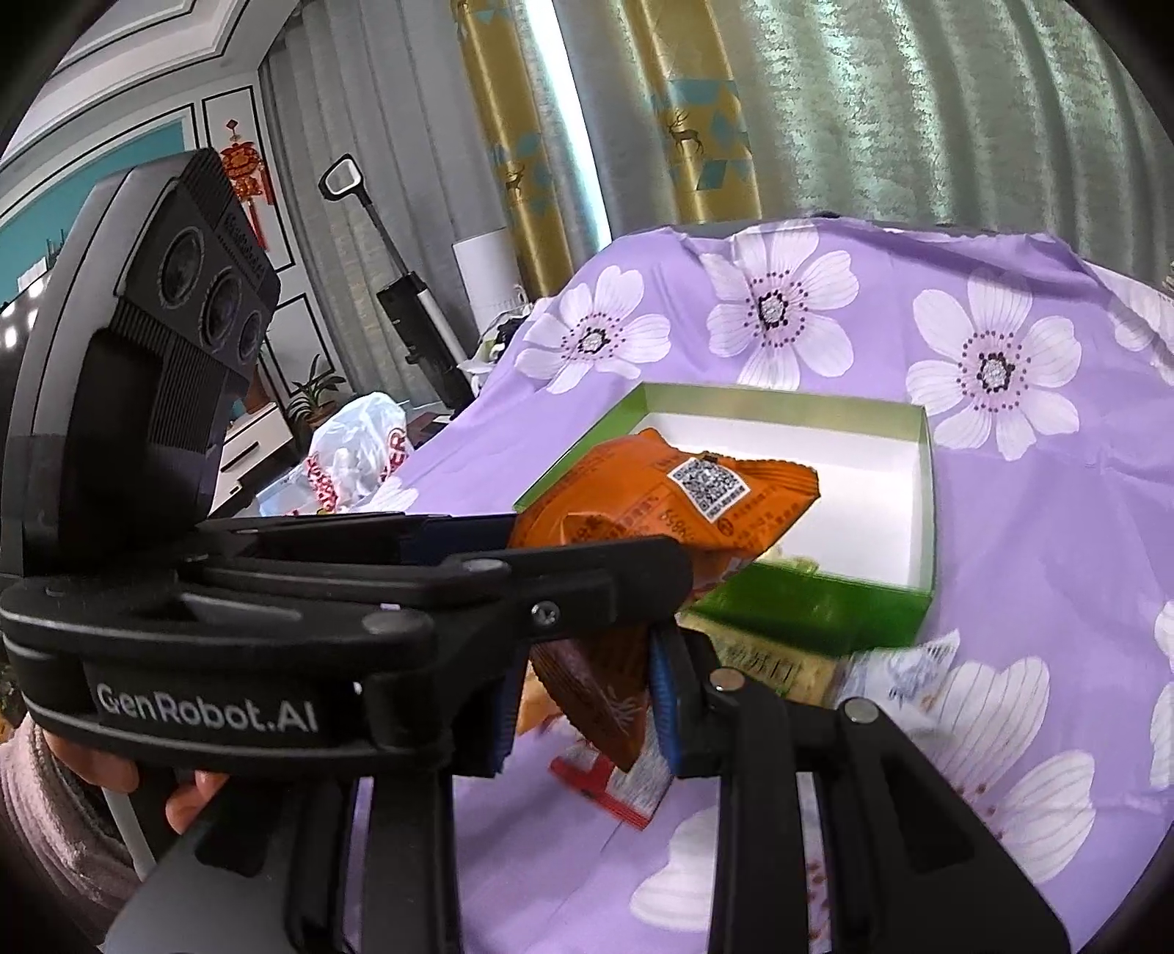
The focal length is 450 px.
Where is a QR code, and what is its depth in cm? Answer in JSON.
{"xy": [715, 488], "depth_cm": 10.1}
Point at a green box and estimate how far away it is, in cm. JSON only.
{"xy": [866, 531], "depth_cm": 29.3}
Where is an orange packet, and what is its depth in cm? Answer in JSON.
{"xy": [633, 485], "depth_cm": 10.7}
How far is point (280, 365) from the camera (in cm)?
189.7
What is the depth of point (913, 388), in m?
0.410
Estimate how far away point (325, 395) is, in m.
2.094
